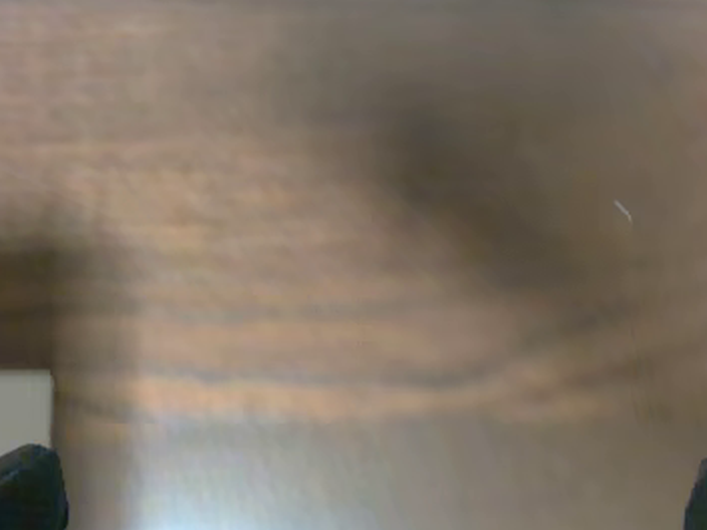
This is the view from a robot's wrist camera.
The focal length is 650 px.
Prompt: Say the depth of pixel (49, 117). Report lengths in metres. Tell me briefly.
Response: Pixel (49, 117) has a depth from the camera of 0.296 m.

Prompt: At what distance from the camera does pixel (663, 61) appear, in metres? Tell me briefly.
Response: From the viewpoint of this photo, pixel (663, 61) is 0.307 m away.

Prompt: Distance of pixel (223, 111) from the lens, in metres? Tell me briefly.
Response: Pixel (223, 111) has a depth from the camera of 0.298 m.

Prompt: Work out how far pixel (352, 79) is from pixel (501, 19). Report lengths in metres. Tell me briefly.
Response: The estimated distance from pixel (501, 19) to pixel (352, 79) is 0.078 m.

Prompt: 0.61 m: is pixel (165, 219) farther than that from the camera?
Response: no

Prompt: If I'm looking through this camera, how far away is pixel (501, 19), in metres? Tell me briefly.
Response: The camera is separated from pixel (501, 19) by 0.309 m.

